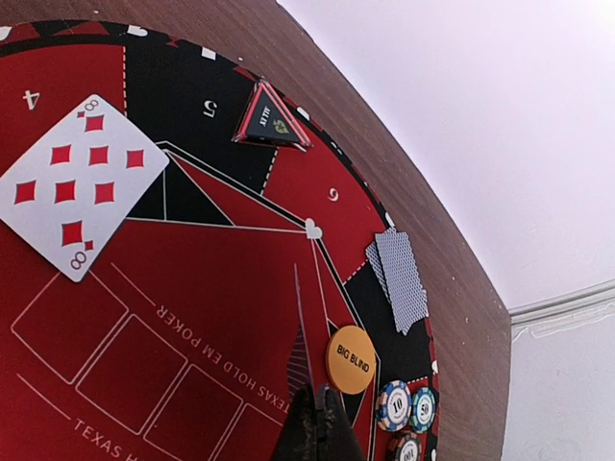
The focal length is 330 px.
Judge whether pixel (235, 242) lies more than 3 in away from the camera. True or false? True.
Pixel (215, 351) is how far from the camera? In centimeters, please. About 15.2 cm.
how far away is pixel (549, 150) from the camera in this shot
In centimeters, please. About 34.3 cm.
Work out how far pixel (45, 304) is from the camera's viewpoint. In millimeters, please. About 103 mm.
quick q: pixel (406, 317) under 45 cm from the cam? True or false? True.
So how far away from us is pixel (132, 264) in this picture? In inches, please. About 5.4 in.
